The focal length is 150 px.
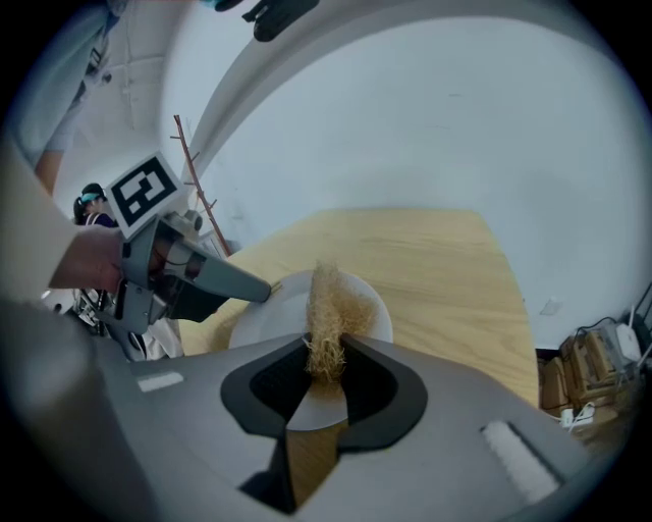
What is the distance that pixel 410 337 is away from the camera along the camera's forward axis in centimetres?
11.8

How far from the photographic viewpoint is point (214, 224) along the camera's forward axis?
101.8cm

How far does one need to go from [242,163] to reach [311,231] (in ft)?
2.623

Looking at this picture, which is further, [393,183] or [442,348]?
[393,183]

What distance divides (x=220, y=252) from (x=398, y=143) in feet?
5.649

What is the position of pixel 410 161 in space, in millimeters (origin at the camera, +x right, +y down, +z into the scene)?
(241, -282, 375)

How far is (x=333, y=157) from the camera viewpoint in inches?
19.75

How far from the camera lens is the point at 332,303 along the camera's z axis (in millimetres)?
108

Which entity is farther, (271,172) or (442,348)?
(271,172)

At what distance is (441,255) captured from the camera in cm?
20.2

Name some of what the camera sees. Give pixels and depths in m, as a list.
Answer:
- plain white wall [429, 134]: 0.303 m

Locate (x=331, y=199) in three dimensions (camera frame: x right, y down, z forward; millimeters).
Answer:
(16, -240, 605)

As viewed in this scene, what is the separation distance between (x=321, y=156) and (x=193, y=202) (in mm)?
2386

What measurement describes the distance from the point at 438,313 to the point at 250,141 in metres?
1.028

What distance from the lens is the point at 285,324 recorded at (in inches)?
5.88

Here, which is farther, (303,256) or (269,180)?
(269,180)

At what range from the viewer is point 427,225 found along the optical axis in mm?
298

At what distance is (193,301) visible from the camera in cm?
13.5
